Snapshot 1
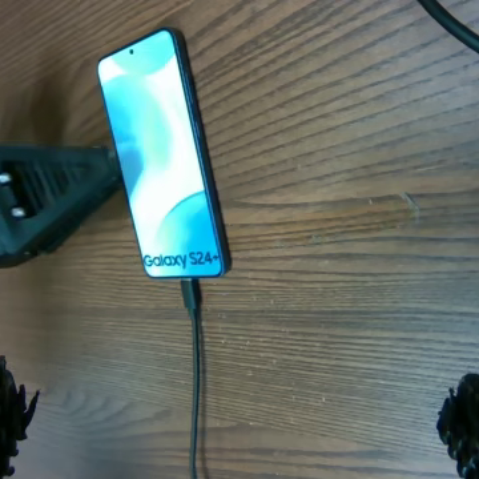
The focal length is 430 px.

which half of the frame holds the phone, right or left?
Left
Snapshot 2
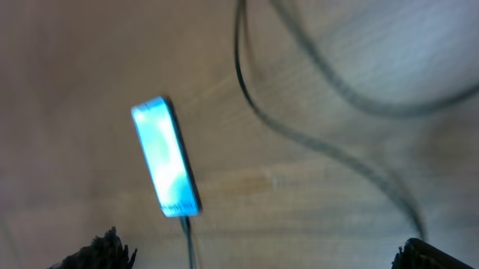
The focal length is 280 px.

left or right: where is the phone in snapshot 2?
Left
